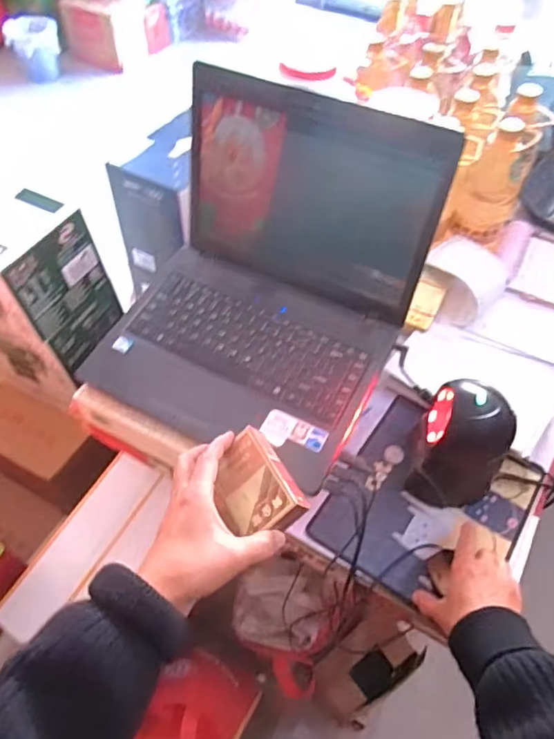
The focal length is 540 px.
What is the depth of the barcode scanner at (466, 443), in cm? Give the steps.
Edges: (485, 385), (434, 507)
Physical size ≈ 15.2 cm
Apparent size = sqrt((485 - 434)^2 + (507 - 385)^2) = 132 px
Distance = focal length * physical size / apparent size = 540 * 15.2 / 132 = 62.2 cm
